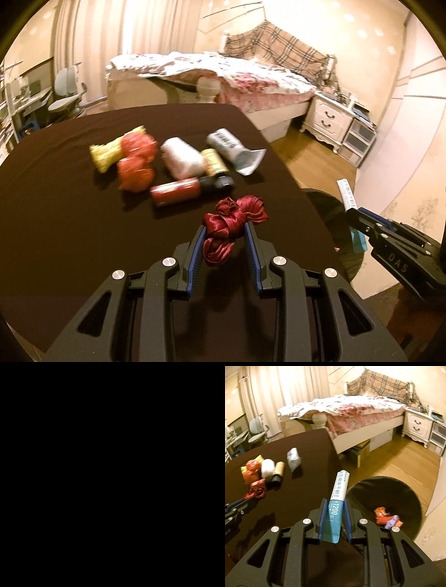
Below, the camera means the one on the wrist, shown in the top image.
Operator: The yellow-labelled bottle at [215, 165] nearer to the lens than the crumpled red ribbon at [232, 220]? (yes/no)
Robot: no
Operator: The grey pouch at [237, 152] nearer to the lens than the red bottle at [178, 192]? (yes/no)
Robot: no
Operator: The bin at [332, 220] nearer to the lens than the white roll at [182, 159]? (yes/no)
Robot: no
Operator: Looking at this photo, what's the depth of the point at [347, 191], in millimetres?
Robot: Its depth is about 165 mm.
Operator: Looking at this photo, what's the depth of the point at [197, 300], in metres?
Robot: The camera is 0.117 m from the point at [197, 300].
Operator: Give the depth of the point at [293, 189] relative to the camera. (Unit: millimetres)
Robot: Estimated at 224 mm.
